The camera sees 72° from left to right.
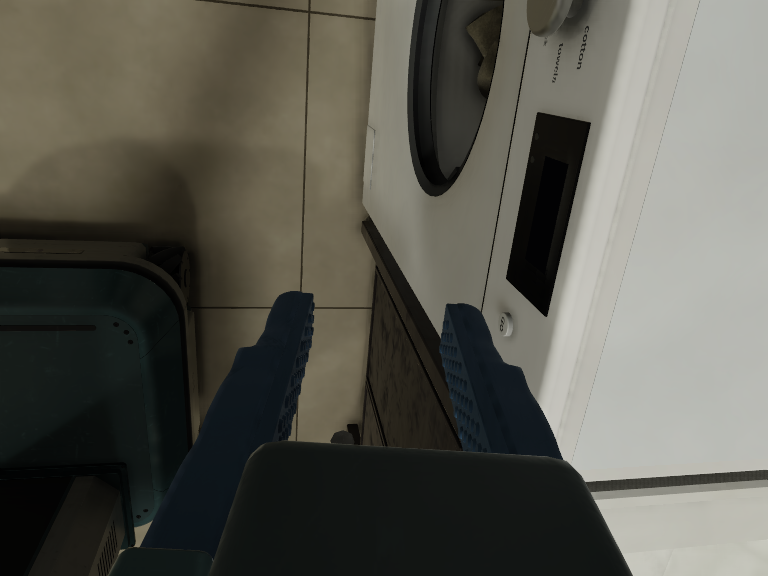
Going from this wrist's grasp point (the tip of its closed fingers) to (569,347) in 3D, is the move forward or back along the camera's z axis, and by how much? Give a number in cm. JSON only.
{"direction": "forward", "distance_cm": 16.3}

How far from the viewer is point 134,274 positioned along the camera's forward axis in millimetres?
905

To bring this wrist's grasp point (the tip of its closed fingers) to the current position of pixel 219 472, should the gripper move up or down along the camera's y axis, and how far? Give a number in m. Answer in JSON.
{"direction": "down", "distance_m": 0.020}

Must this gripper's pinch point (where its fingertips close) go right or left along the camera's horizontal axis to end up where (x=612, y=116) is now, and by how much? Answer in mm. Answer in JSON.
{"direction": "right", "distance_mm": 122}

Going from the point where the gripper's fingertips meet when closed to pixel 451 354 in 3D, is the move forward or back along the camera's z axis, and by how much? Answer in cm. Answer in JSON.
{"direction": "back", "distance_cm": 2.1}

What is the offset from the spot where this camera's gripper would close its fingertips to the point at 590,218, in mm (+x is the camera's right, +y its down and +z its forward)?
(119, -50, 131)

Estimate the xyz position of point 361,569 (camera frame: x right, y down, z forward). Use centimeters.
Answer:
(-0.2, 2.0, 3.7)

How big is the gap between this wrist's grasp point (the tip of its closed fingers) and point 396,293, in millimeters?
635

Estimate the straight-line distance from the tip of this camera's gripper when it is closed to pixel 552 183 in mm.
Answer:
209

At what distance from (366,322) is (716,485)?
2.872ft

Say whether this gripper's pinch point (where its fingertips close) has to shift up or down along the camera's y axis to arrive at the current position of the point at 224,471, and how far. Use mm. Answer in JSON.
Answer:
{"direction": "down", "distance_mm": 20}

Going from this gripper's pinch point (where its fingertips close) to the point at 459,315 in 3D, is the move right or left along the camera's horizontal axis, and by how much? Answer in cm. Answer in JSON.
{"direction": "right", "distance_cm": 2.4}

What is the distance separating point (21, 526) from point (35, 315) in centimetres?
33.4

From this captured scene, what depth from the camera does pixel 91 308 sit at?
2.797 ft

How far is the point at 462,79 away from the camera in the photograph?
0.805m

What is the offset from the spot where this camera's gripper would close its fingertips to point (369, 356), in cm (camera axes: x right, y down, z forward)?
(-2.6, 12.3, 86.8)

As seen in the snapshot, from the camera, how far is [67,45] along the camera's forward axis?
0.924 m

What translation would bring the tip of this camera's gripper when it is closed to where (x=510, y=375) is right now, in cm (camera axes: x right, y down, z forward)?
(3.2, 1.0, -4.2)

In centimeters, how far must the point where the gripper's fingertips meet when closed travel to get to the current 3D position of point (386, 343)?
72.3

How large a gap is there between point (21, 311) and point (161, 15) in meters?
0.555
